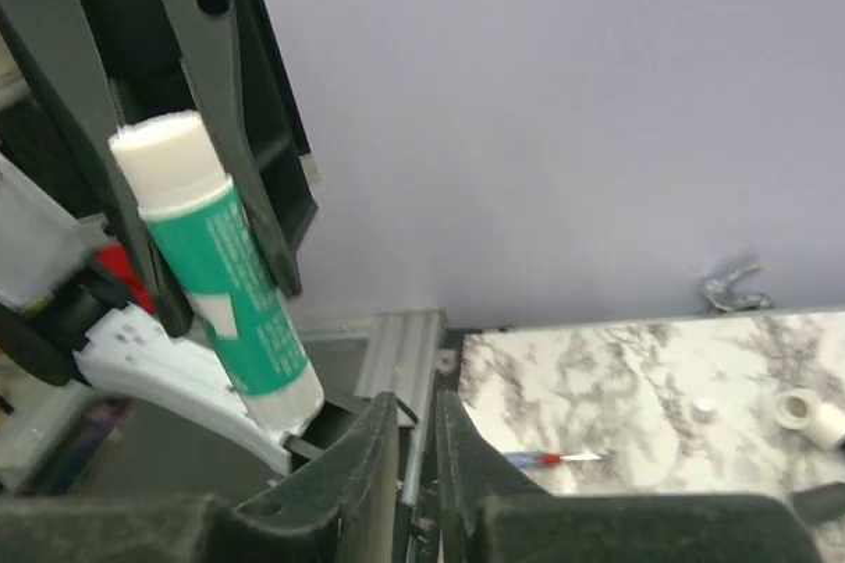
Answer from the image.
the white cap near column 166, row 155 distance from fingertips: 85 mm
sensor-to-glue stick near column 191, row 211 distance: 105 mm
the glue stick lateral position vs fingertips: 42 mm to the left
